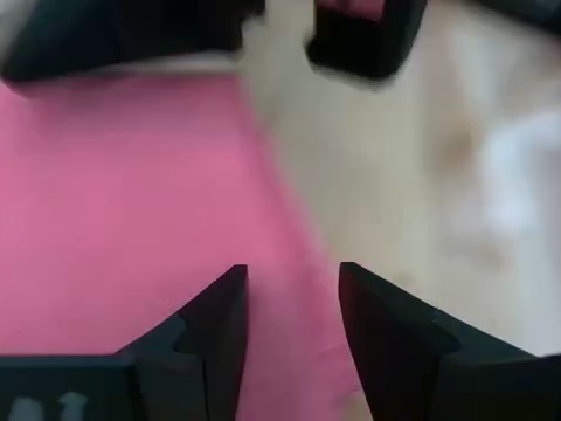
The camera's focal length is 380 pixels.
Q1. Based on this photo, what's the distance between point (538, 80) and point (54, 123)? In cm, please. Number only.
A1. 37

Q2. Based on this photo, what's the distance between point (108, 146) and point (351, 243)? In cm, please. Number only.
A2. 10

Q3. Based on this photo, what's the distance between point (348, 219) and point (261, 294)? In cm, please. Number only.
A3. 7

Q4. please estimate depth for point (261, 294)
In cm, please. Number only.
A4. 11

